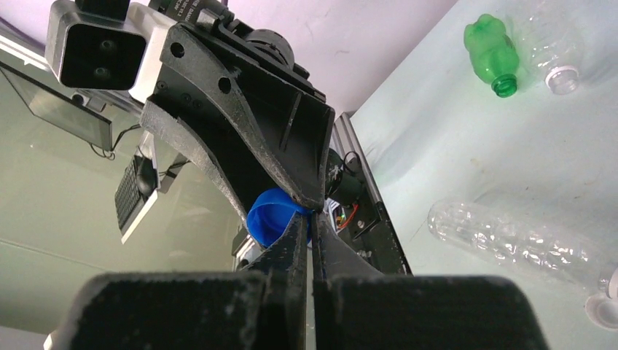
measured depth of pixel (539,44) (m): 0.40
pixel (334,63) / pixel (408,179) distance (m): 0.39
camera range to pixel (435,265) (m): 0.44
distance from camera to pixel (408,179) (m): 0.56
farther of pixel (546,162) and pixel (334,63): pixel (334,63)
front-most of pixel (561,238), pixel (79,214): pixel (561,238)
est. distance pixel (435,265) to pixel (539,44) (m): 0.32
